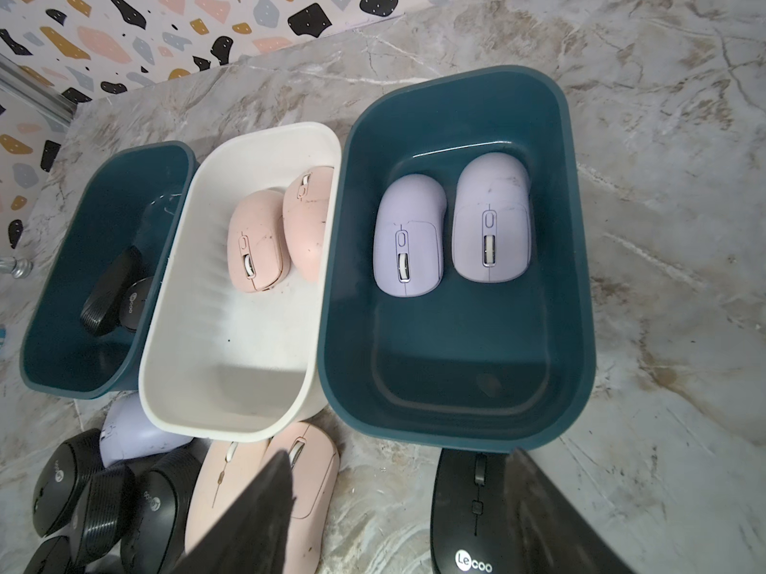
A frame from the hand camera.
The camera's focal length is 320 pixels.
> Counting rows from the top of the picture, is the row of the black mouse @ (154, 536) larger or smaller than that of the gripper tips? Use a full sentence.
The row number is larger for the black mouse @ (154, 536).
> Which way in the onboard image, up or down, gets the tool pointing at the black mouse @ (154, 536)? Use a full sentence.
Judging by the wrist camera, the tool tip reaches alignment with the black mouse @ (154, 536) by moving down.
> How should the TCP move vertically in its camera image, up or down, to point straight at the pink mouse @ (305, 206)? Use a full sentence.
To be aimed dead at the pink mouse @ (305, 206), I should move in my camera view up.
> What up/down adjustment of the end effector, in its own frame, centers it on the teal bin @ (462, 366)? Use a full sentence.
In the end effector's frame, the vertical correction needed to align with the teal bin @ (462, 366) is 2.8 inches down.
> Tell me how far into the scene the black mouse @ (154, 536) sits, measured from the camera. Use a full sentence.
The distance from the camera to the black mouse @ (154, 536) is 10.1 inches.
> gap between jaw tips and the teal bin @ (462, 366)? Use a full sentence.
The Euclidean distance from the gripper fingertips to the teal bin @ (462, 366) is 6.1 inches.
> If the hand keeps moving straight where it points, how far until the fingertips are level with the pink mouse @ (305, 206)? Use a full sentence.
To be level with the pink mouse @ (305, 206), the gripper must still advance 8.9 inches.
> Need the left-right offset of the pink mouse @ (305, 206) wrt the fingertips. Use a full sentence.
The sideways correction needed to align the end effector with the pink mouse @ (305, 206) is 3.4 inches to the left.
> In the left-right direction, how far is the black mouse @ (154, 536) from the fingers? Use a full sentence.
The arm's lateral step to align the jaws with the black mouse @ (154, 536) is 7.7 inches to the left.
